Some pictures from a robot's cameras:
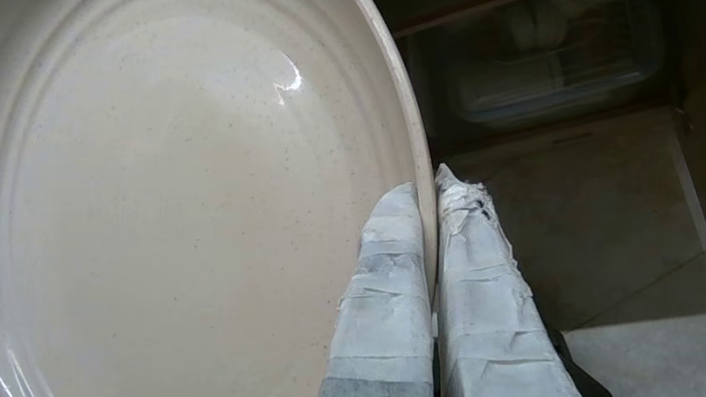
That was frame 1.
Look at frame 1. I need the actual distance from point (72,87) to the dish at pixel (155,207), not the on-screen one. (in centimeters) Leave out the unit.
5.6

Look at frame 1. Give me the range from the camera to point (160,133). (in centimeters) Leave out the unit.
19.6

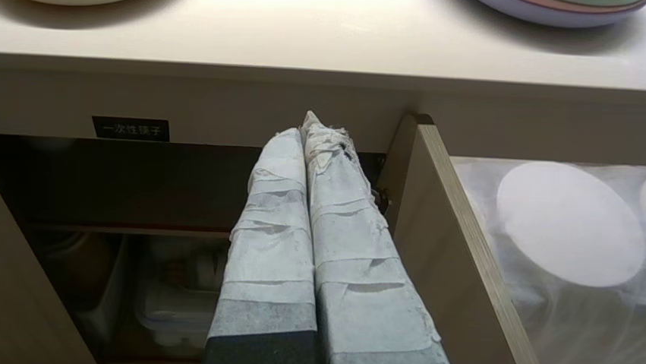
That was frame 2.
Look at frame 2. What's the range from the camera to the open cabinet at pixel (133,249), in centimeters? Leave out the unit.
96.1

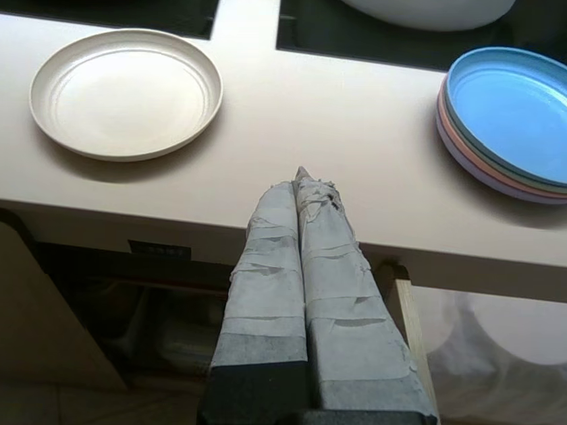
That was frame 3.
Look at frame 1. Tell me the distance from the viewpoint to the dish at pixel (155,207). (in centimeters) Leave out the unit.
19.8

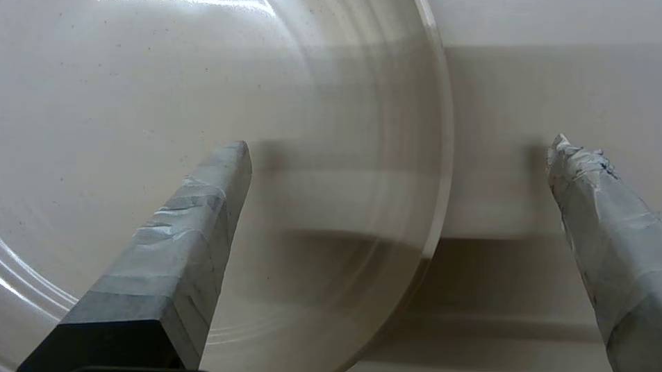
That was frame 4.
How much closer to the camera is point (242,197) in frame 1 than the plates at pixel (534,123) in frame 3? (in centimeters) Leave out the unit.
32.2

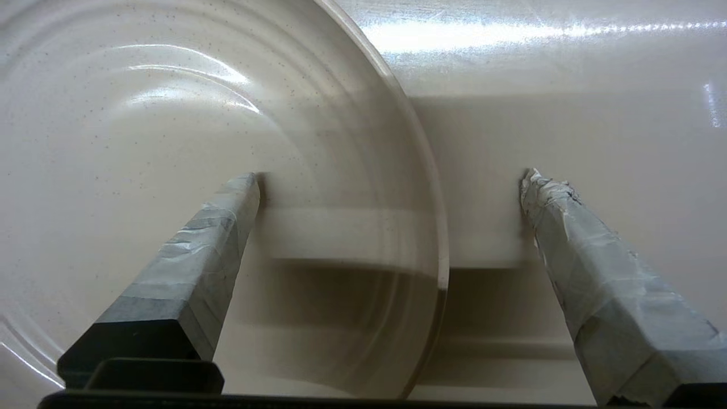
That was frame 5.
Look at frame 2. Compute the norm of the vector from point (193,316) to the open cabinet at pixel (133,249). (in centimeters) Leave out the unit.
19.0

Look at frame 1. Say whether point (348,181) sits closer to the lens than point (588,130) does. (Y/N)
Y

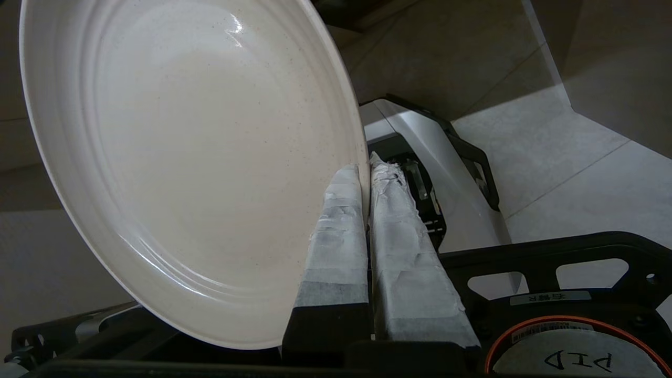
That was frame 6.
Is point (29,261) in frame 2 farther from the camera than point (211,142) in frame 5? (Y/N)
Y

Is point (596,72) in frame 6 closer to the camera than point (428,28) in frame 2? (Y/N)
N

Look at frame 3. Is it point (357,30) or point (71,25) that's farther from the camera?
point (357,30)

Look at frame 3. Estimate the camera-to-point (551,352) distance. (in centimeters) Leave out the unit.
83.7

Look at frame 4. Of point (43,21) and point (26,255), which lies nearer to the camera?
point (43,21)

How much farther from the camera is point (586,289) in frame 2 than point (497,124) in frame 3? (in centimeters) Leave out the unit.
32.3

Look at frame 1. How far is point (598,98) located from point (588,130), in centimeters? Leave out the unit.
14.8

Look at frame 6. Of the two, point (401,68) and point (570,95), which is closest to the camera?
point (570,95)

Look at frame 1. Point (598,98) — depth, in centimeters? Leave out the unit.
78.9

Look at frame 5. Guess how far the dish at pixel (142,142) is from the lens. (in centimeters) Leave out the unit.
15.1

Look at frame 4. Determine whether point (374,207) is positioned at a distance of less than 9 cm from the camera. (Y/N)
N

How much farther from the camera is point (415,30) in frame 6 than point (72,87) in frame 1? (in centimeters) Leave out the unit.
70.5

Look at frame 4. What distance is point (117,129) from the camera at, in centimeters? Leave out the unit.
16.2

